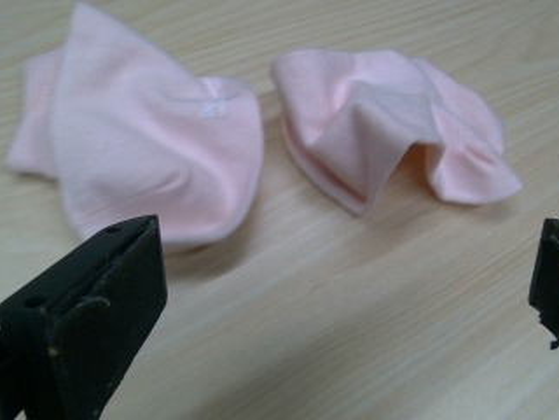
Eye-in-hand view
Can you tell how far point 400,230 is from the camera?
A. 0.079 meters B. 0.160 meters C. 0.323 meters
B
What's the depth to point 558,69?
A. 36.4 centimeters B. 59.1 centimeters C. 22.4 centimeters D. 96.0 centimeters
C
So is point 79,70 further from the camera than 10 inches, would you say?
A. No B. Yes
A
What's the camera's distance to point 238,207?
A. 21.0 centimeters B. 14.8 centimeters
B
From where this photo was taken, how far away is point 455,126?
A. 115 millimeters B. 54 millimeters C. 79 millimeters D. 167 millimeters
D
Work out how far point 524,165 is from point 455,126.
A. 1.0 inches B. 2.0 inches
B
